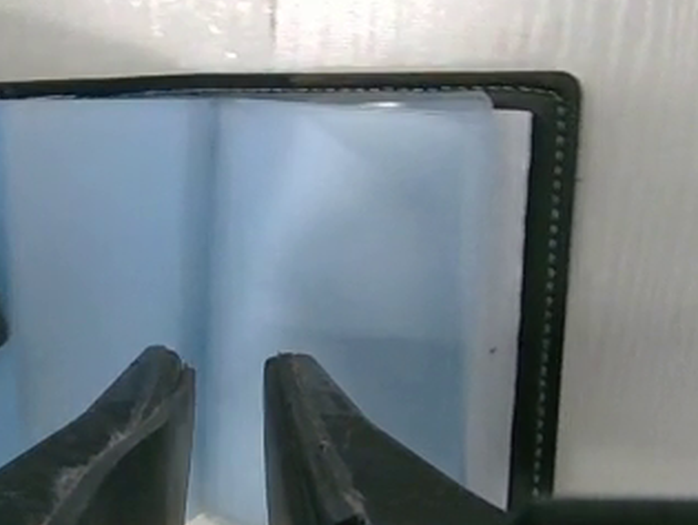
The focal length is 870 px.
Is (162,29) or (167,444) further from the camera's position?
(162,29)

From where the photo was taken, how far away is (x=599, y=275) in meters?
0.191

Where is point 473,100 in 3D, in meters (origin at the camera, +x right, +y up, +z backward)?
(0.023, 0.031, -0.171)

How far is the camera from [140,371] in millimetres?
127

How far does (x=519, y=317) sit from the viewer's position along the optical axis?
18.0 cm

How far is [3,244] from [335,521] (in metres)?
0.113

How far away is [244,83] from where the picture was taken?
191 mm

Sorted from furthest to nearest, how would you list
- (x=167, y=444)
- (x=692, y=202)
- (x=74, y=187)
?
(x=692, y=202)
(x=74, y=187)
(x=167, y=444)

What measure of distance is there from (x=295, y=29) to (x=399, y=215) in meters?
0.049

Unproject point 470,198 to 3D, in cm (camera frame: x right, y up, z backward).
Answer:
(2.3, 1.2, -16.9)

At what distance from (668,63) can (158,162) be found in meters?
0.103

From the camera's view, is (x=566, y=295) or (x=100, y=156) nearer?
(x=100, y=156)

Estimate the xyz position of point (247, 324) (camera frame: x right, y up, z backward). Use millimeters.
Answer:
(-20, -12, -172)

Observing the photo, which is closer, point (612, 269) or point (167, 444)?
point (167, 444)

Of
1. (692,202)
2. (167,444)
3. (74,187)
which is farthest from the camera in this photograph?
(692,202)

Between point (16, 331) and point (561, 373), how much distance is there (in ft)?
0.382

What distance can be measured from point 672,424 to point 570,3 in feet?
0.301

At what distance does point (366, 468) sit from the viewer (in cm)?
9.3

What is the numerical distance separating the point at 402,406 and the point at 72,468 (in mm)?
97

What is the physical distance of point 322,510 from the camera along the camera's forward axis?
79mm

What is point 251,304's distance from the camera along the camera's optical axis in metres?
0.172

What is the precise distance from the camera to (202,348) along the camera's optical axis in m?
0.173

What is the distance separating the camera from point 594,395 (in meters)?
0.197
